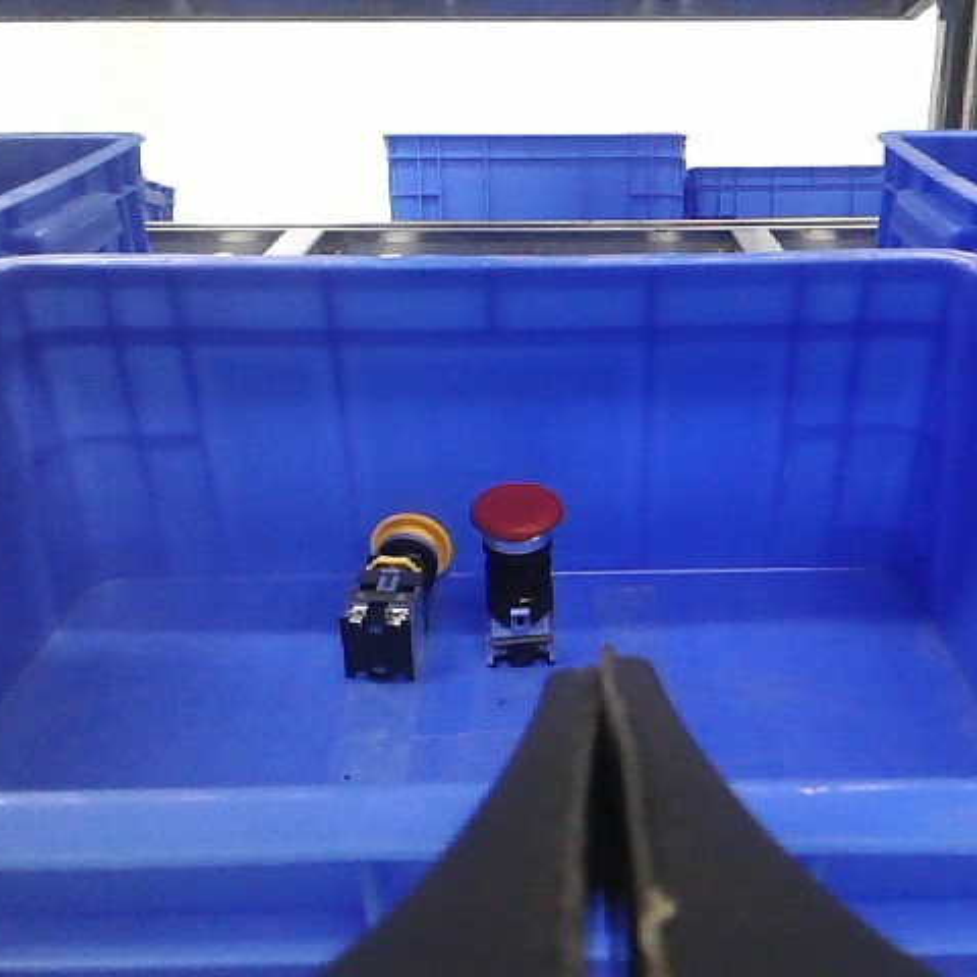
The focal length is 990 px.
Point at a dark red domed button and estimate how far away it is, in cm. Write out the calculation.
Location: (515, 513)
Opposite edges: (471, 513), (564, 513)
Span in pixels = 564 - 471 = 93 px
Real span ≈ 3.7 cm
Depth = focal length × real span / span in pixels = 990 × 3.7 / 93 = 39.4 cm
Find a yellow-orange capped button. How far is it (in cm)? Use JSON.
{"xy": [408, 526], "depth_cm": 45.1}
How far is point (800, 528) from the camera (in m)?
0.457
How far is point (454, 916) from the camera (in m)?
0.068
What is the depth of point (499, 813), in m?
0.082
